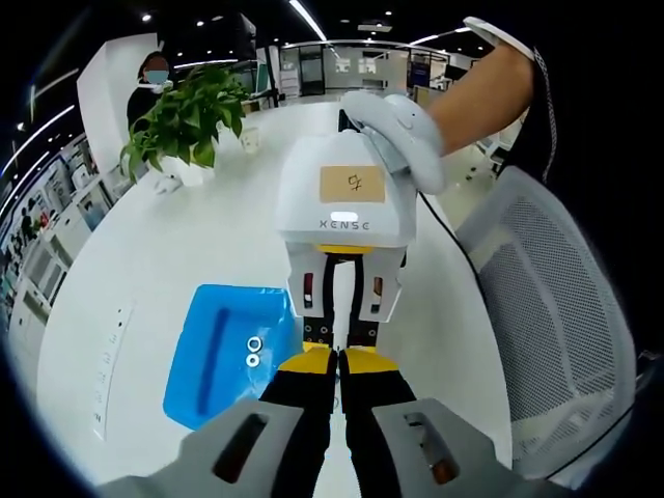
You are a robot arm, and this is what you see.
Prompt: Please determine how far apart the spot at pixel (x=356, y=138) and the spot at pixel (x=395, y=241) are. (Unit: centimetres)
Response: roughly 4.7 cm

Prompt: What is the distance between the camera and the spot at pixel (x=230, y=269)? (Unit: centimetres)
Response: roughly 31.3 cm

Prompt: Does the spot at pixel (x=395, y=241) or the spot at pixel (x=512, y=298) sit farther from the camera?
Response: the spot at pixel (x=512, y=298)

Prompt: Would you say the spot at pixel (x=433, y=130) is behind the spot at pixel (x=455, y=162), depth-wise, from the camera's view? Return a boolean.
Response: false

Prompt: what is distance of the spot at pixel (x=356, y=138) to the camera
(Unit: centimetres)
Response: roughly 8.6 cm

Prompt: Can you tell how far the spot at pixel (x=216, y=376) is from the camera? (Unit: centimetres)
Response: roughly 19.8 cm

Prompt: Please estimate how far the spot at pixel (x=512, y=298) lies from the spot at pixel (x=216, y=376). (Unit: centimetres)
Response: roughly 40.9 cm

